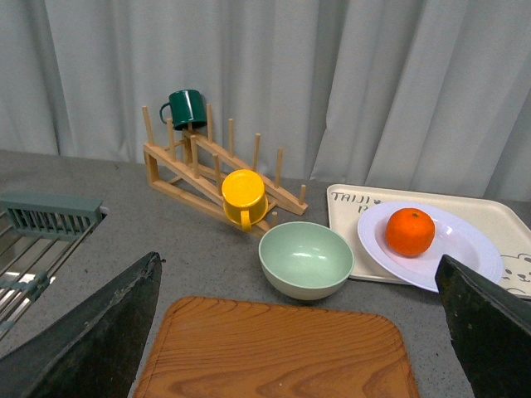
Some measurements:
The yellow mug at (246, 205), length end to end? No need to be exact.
0.09m
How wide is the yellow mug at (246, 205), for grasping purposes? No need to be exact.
0.07m
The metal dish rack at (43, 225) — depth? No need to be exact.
0.65m
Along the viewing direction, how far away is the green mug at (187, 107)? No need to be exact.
0.68m
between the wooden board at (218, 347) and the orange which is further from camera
the orange
